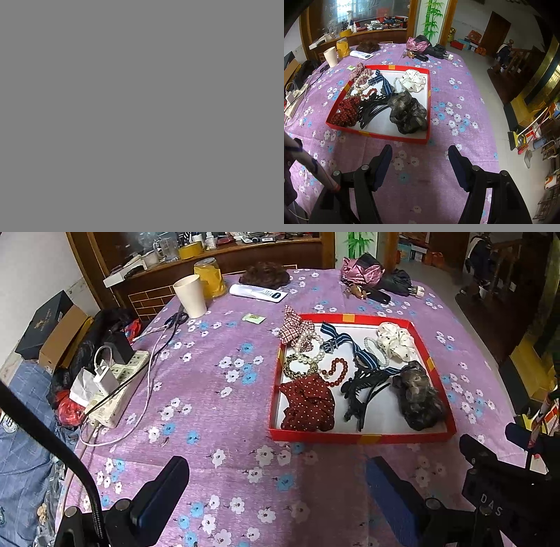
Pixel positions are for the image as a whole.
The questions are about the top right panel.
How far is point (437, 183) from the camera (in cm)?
19.0

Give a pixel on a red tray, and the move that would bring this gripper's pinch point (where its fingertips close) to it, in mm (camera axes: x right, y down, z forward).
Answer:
(394, 136), offset (-55, 1, 86)

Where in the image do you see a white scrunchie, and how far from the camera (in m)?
(413, 81), 0.298 m

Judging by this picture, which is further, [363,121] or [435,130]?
[435,130]

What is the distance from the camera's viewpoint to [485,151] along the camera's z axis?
0.775 feet

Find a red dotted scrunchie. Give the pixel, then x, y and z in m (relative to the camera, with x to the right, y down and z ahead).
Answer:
(347, 112), at (-0.181, -0.016, 0.217)

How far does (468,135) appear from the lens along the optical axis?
259 mm

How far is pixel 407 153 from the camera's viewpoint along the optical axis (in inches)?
8.62

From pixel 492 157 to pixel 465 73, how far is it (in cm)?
38.2

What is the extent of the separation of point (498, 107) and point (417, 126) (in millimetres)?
1867

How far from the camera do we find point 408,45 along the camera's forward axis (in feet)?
1.470

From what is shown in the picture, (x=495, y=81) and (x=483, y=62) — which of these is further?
(x=483, y=62)

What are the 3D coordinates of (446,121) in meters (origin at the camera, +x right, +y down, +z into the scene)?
(0.071, 0.007, 0.276)

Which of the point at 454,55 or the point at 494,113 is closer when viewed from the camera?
the point at 454,55

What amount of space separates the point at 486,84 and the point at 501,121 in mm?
903

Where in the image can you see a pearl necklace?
(360, 82)

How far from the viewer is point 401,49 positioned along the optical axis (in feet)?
1.592

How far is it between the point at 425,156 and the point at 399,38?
32.00 inches

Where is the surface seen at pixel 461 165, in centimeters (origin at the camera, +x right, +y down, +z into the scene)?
(3.4, 3.9, 7.7)

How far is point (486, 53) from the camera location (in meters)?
3.004

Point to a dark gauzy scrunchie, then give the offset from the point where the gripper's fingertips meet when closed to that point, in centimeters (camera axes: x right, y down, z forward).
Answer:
(407, 113), offset (-2.7, -4.6, 9.0)

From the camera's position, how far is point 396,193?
0.555 ft
